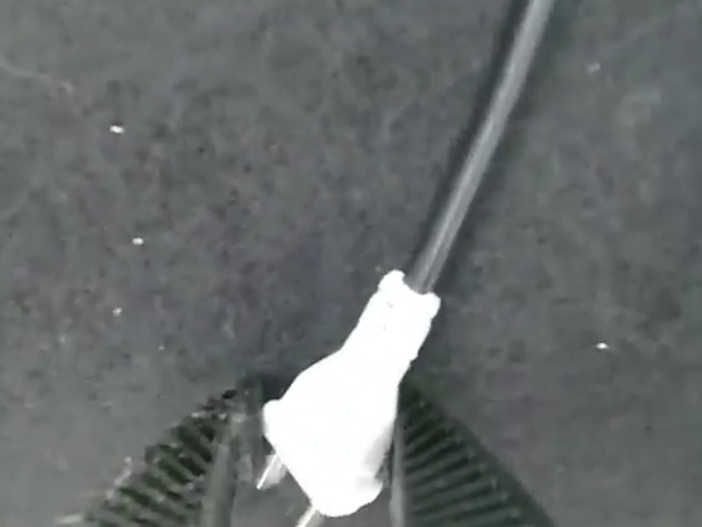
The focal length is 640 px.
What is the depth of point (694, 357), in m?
0.112
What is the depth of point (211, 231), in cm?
10.6
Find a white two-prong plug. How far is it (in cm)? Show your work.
Position in the image: (340, 419)
Opposite edges: (290, 387), (394, 420)
Size in pixels = sqrt((394 - 290)**2 + (420 - 387)**2) = 109 px
Actual size ~ 2.0 cm
Distance = focal length * actual size / size in pixels = 640 * 2.0 / 109 = 11.7 cm
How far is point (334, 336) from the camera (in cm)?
11.5
